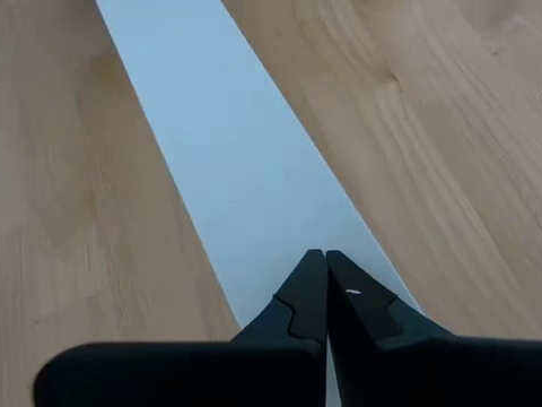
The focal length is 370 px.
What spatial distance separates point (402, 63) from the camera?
179 mm

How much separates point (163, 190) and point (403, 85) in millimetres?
134

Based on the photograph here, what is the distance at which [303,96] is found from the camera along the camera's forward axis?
7.48 inches

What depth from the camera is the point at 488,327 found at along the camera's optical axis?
0.455ft

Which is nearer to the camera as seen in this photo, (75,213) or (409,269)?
(409,269)

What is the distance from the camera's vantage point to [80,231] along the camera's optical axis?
20.6cm

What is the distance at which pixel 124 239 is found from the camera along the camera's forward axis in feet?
0.646

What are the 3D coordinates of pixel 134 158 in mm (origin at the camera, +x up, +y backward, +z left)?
(25, -209, 76)

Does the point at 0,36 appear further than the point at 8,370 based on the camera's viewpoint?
Yes

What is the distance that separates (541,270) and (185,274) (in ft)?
0.505

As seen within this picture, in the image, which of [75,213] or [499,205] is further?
[75,213]

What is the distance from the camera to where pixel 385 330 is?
0.060 metres

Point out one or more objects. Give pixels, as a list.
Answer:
- white lid [226,147]

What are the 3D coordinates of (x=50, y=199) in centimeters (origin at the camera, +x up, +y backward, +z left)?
(0.2, -21.8, 12.9)

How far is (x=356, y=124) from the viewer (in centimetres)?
17.8

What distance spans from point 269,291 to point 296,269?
25mm

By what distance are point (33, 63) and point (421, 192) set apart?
261 millimetres

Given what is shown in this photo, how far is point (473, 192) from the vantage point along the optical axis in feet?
0.504
